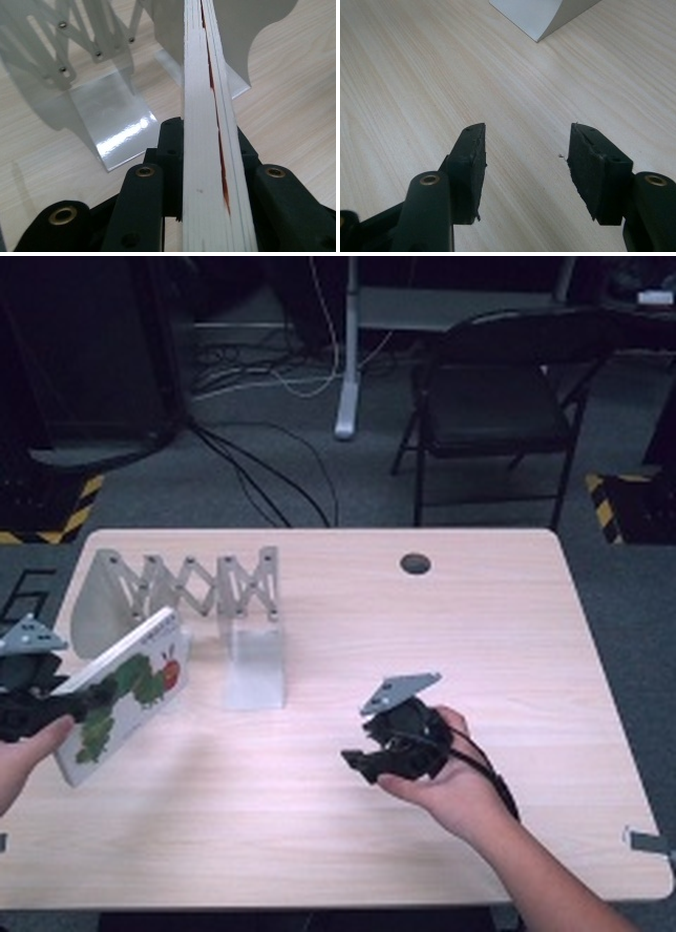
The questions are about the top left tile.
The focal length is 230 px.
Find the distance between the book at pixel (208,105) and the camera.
around 86 millimeters
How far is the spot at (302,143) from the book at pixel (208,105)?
around 260 millimeters
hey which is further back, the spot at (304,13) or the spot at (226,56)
the spot at (304,13)
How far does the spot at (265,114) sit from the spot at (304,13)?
around 240 millimeters
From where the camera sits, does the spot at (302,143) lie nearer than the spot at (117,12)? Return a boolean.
true
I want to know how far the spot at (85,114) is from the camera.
around 311 millimeters
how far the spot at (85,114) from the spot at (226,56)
around 220 millimeters
